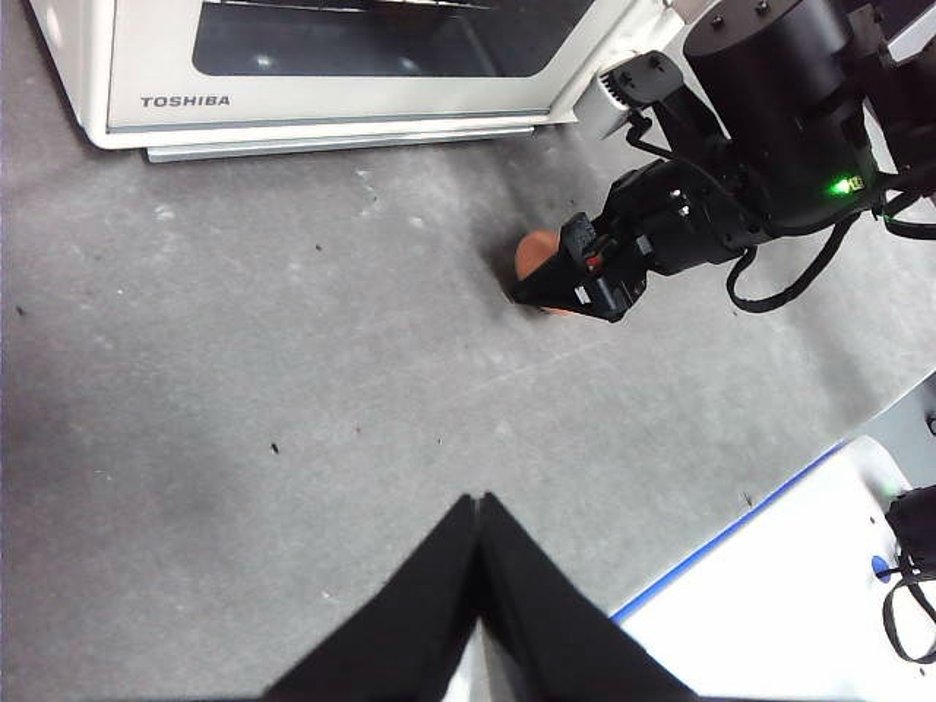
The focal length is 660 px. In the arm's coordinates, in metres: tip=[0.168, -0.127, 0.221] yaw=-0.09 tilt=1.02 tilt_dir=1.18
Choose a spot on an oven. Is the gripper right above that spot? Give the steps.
Oven: pixel (337, 73)
Where the gripper would land: (270, 671)
Error right in the image ≈ -0.030 m (as if seen from straight overhead; perspective puts the point's pixel right of the landing spot)
Error up in the image ≈ 0.267 m
Image right, in the arm's axes = (cos(yaw), sin(yaw)) = (cos(-0.09), sin(-0.09)) = (0.996, -0.090)
Image up, in the arm's axes = (-sin(yaw), cos(yaw)) = (0.090, 0.996)
Move = error right × image right + error up × image up = -0.030 × (0.996, -0.090) + 0.267 × (0.090, 0.996) = (-0.006, 0.269) m
Goal = tip + move = (0.168, -0.127) + (-0.006, 0.269) = (0.162, 0.142) m
Distance to move = √((-0.006)² + 0.269²) = 0.269 m
Lined up (within 0.02 m)? 0.269 ≥ 0.02, so no
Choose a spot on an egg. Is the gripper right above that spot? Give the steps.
Egg: pixel (536, 258)
Where the gripper would land: (270, 671)
Error right in the image ≈ 0.119 m
Error up in the image ≈ 0.246 m
Image right, in the arm's axes = (cos(yaw), sin(yaw)) = (cos(-0.09), sin(-0.09)) = (0.996, -0.090)
Image up, in the arm's axes = (-sin(yaw), cos(yaw)) = (0.090, 0.996)
Move = error right × image right + error up × image up = 0.119 × (0.996, -0.090) + 0.246 × (0.090, 0.996) = (0.141, 0.234) m
Goal = tip + move = (0.168, -0.127) + (0.141, 0.234) = (0.309, 0.107) m
Distance to move = √(0.141² + 0.234²) = 0.273 m
Lined up (within 0.02 m)? 0.273 ≥ 0.02, so no
